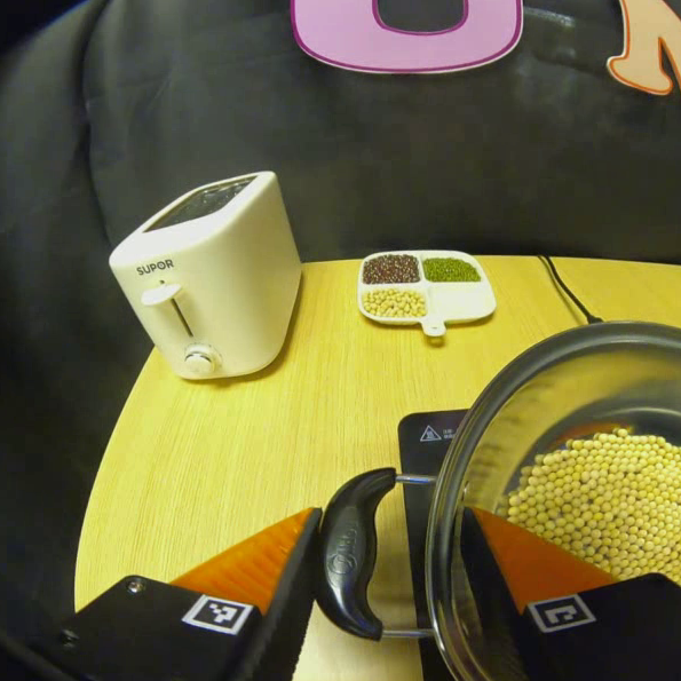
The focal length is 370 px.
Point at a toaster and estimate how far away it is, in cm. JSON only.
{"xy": [214, 279], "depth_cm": 23.1}
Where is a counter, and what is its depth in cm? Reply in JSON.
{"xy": [230, 445], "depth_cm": 27.5}
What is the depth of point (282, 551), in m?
0.107
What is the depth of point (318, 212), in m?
0.416
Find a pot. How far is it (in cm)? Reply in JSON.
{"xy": [633, 501], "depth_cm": 16.7}
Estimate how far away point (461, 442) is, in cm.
13.9
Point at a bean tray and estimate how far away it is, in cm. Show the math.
Position in the image: (425, 285)
Edges: (357, 294), (493, 294)
Span in the image = 493 - 357 = 136 px
Actual span ≈ 15.3 cm
Depth = focal length * actual span / span in the image = 370 * 15.3 / 136 = 41.6 cm
